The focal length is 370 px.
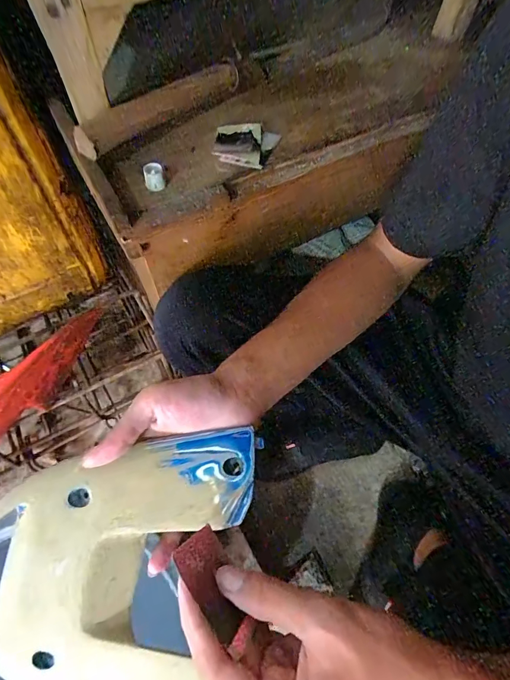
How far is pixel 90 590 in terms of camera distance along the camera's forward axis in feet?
0.79

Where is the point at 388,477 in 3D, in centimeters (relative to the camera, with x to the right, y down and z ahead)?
(24.2, 24.9, 67.3)

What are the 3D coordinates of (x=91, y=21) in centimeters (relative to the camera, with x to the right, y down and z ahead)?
(-13.2, -25.8, 30.1)

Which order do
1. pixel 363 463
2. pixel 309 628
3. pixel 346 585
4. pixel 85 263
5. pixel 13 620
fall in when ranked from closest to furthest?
1. pixel 309 628
2. pixel 13 620
3. pixel 85 263
4. pixel 346 585
5. pixel 363 463

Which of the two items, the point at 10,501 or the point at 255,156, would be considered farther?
the point at 255,156

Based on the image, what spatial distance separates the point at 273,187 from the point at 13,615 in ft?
1.28

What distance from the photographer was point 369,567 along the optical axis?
59.9 cm

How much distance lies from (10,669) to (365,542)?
533 mm

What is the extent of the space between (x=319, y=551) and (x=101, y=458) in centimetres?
50.7

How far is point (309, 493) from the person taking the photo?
662mm

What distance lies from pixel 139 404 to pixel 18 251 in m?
0.29

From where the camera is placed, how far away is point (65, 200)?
17.33 inches

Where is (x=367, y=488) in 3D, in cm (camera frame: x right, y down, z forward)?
(20.2, 26.6, 66.7)

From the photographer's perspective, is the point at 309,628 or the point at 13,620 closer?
the point at 309,628

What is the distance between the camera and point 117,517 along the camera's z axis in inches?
9.65

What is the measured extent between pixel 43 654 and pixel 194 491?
0.436ft

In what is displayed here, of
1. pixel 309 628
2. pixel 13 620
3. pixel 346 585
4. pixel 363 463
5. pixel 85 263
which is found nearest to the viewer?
pixel 309 628

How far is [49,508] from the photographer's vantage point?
0.24 meters

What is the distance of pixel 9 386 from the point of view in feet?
1.38

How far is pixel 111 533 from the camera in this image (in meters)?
0.24

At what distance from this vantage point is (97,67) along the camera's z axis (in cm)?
32.0

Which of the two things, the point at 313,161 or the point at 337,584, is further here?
the point at 337,584

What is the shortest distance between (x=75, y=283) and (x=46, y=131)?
0.20 m
